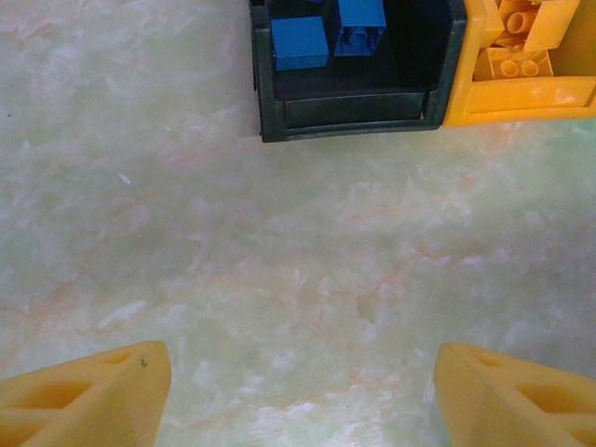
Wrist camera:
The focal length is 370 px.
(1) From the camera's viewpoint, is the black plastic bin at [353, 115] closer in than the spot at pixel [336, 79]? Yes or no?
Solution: yes
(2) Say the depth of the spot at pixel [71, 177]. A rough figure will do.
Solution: roughly 24 cm
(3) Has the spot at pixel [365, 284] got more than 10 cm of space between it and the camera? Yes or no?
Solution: yes
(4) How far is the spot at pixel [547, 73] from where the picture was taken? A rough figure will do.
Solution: roughly 26 cm
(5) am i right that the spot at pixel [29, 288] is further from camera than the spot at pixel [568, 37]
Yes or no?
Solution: no
